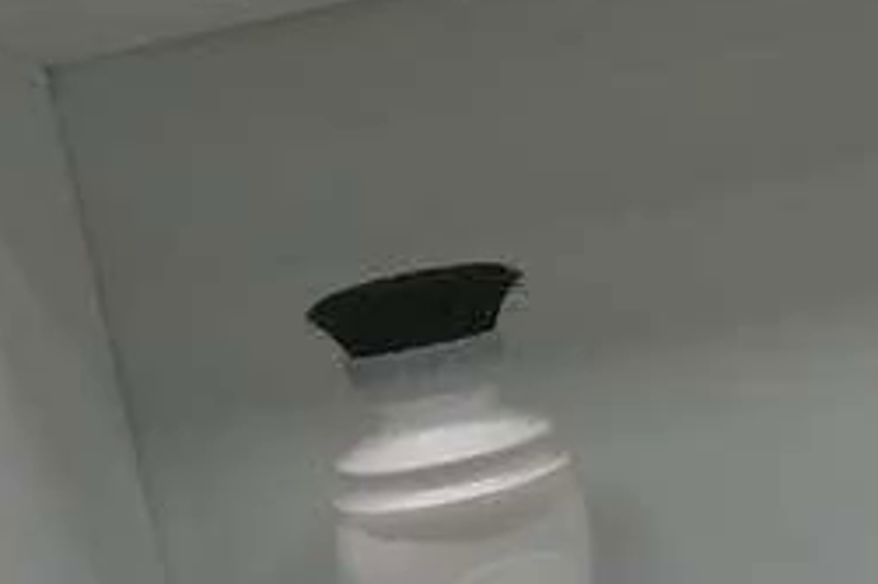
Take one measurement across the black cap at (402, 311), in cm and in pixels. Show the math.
Real size ≈ 3.1 cm
Opposite edges: (318, 328), (507, 292)
Size in the image = √((507 − 318)² + (328 − 292)²) = 192 px
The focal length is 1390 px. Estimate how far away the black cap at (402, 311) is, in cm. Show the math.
Distance from the camera = focal length × real size ÷ size in the image = 1390 × 3.1 ÷ 192 = 22.4 cm
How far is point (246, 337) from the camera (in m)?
0.289
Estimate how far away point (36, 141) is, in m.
0.262
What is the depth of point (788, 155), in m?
0.288
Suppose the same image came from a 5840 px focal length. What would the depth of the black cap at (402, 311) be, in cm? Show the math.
Distance from the camera = focal length × real size ÷ size in the image = 5840 × 3.1 ÷ 192 = 94.3 cm
